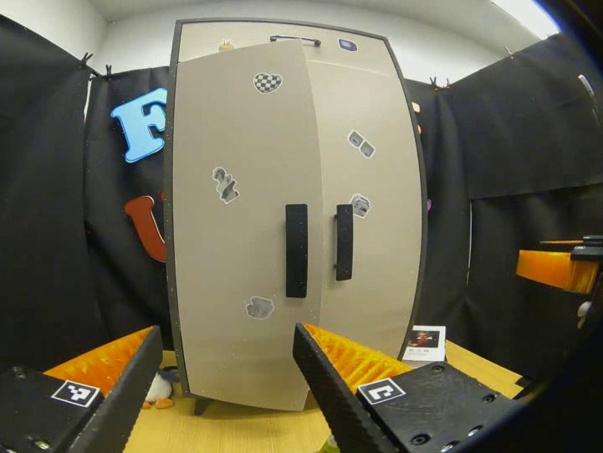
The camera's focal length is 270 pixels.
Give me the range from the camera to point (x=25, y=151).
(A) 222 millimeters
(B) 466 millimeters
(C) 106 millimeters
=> B
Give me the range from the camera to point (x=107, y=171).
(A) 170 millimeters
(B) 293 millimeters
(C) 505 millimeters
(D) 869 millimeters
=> D
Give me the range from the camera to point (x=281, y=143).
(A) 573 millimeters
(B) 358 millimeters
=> B
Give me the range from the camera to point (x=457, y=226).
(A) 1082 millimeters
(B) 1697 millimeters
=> A
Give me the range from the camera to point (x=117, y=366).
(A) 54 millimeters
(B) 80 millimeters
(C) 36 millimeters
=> B
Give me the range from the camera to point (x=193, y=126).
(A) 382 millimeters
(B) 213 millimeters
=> A
